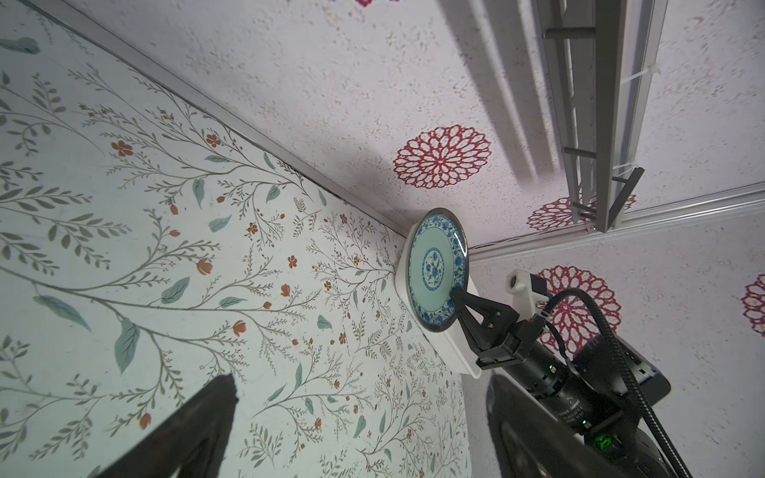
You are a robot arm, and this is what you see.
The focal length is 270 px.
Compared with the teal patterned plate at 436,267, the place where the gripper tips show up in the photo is lower.
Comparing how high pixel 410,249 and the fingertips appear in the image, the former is higher.
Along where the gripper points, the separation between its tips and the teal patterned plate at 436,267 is 25 cm.
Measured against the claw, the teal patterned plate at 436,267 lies right.
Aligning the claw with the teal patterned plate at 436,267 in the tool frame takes 11 cm to the right and 11 cm down.
